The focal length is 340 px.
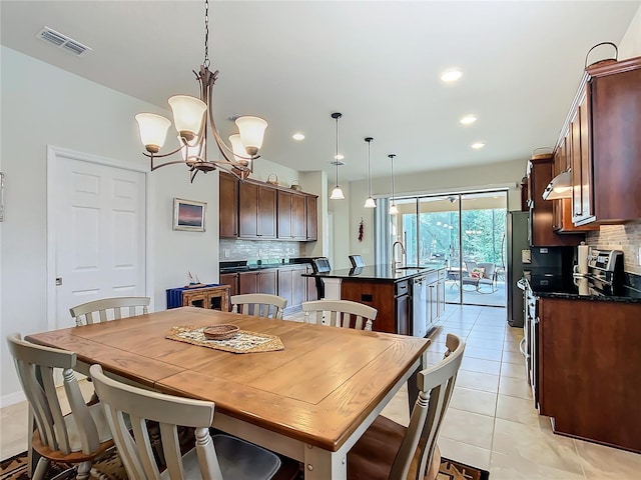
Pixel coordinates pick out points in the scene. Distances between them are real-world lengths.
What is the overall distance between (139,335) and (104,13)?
2149mm

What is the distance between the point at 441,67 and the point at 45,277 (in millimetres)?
3878

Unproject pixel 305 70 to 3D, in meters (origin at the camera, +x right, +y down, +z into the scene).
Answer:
(-0.13, -1.51, 3.01)

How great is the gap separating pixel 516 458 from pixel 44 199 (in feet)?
13.1

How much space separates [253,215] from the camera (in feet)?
18.5

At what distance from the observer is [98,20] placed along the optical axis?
92.7 inches

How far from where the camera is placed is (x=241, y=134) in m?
2.07

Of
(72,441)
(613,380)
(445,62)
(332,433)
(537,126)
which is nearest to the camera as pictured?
(332,433)

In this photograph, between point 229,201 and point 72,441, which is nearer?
point 72,441

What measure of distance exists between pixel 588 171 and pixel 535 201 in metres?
2.21

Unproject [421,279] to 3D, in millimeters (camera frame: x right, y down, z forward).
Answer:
(1221, 480, 4109)

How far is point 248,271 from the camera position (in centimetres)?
528

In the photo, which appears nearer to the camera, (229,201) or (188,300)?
(188,300)

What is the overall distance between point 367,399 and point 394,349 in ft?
1.73

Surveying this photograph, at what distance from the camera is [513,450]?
2.05 meters

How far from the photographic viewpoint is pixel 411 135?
15.5 feet

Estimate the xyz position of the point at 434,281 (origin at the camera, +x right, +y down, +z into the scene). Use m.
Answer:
(1.62, 0.59, 4.82)

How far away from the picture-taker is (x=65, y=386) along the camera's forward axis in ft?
4.14

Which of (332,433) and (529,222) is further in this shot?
(529,222)

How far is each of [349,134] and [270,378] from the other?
13.3 feet

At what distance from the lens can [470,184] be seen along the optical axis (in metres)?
6.60

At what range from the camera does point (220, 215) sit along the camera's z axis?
5008 mm

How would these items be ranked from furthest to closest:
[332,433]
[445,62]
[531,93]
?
[531,93]
[445,62]
[332,433]
